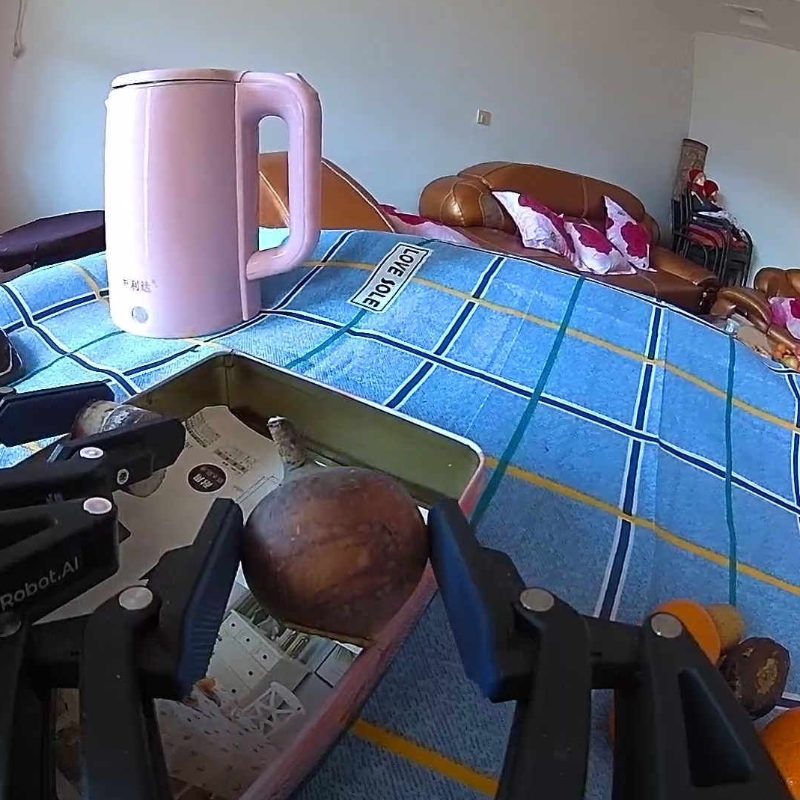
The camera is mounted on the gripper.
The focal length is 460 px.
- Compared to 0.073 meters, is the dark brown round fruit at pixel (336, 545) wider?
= no
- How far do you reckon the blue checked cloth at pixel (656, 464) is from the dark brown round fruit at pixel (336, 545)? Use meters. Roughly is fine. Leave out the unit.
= 0.24
